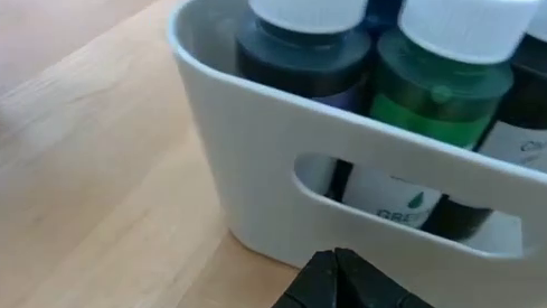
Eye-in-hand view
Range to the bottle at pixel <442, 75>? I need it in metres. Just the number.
0.079
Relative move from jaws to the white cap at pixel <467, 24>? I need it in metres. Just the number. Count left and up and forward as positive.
(-0.024, 0.063, -0.017)
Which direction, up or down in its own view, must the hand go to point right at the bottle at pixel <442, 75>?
up
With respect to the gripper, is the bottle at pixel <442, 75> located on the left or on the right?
right
